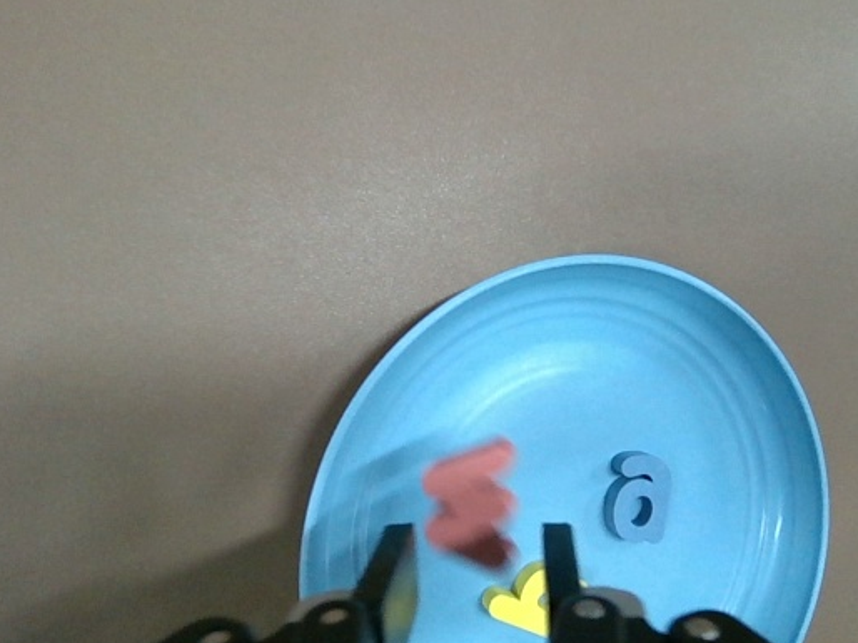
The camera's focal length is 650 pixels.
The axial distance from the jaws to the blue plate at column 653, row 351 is 86 mm.
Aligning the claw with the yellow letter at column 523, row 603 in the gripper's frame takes 12 mm to the right and 46 mm down.
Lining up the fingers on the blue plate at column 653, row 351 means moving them 62 mm to the right and 38 mm up.
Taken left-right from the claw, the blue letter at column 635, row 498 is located 54 mm to the right.
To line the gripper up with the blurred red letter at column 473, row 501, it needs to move 5 mm to the left.
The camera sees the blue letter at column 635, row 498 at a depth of 242 mm.
